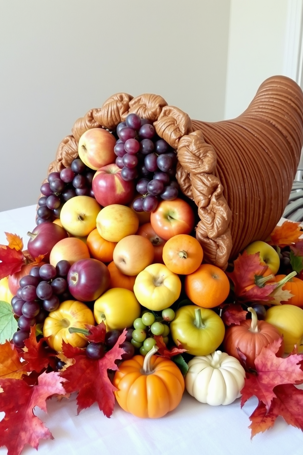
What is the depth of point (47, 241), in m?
0.80
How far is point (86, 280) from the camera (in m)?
0.68
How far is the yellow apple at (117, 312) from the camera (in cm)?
67.0
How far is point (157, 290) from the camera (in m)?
0.67
